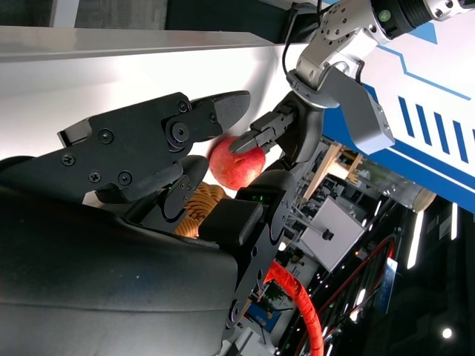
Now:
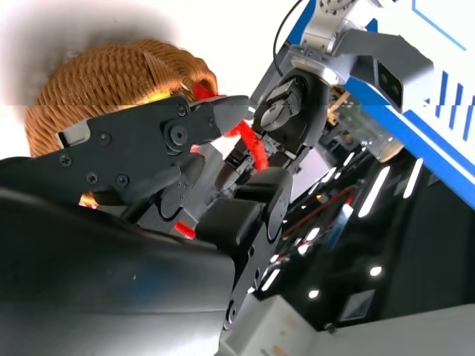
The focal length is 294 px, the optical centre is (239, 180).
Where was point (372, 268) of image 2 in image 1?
[442, 330]
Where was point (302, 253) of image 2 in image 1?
[354, 320]
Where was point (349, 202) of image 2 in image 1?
[391, 254]
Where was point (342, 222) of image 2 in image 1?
[390, 278]
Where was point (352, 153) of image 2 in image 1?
[380, 202]
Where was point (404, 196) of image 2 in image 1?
[452, 238]
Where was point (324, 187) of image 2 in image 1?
[360, 241]
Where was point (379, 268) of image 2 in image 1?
[450, 329]
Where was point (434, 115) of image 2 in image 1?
[462, 158]
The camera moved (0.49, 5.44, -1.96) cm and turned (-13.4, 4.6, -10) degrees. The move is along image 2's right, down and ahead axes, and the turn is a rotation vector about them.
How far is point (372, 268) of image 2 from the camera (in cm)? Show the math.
In image 1: (442, 330)
Lens distortion: small
Without the rotation = (442, 330) rotated by (13.4, -4.6, 10) degrees = (373, 273)
Shift in y = 273 - 268 = 5 px, too small to triangulate
Depth ≈ 399.3 cm
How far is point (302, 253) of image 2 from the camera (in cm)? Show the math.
In image 1: (354, 320)
Lens distortion: small
Without the rotation = (354, 320) rotated by (13.4, -4.6, 10) degrees = (302, 254)
Shift in y = 254 - 253 = 1 px, too small to triangulate
Depth ≈ 506.7 cm
